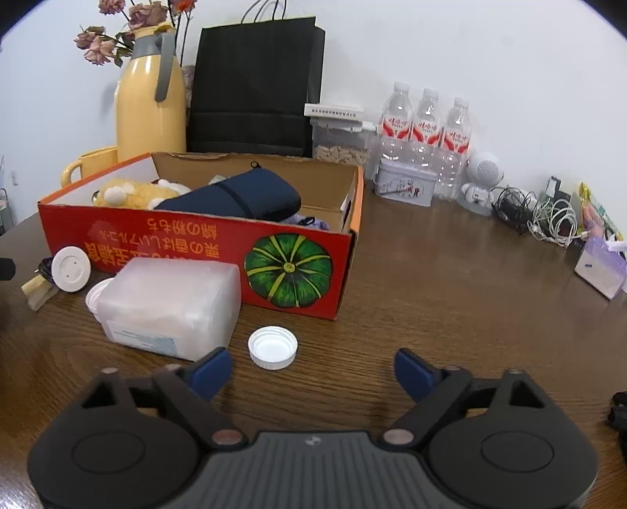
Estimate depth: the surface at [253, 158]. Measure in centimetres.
approx. 36.2 cm
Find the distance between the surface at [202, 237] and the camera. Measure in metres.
approx. 0.182 m
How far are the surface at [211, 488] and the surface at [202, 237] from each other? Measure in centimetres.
approx. 16.7 cm
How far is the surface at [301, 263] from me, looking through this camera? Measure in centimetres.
approx. 18.2 cm
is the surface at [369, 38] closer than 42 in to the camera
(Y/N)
Y
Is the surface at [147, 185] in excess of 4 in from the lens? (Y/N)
Y
